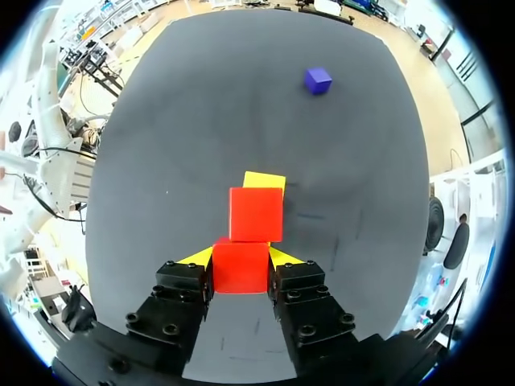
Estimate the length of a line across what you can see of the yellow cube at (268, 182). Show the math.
Actual size ≈ 3.0 cm
Edge pixels: (244, 178), (285, 186)
Size in pixels = sqrt((285 - 244)^2 + (186 - 178)^2) = 42 px
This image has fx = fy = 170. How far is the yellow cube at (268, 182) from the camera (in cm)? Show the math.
Depth = focal length * actual size / size in pixels = 170 * 3.0 / 42 = 12.1 cm
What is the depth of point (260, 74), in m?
0.237
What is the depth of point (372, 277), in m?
0.174
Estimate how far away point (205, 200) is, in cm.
21.8
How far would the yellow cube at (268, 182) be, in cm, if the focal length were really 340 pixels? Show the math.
Depth = focal length * actual size / size in pixels = 340 * 3.0 / 42 = 24.3 cm
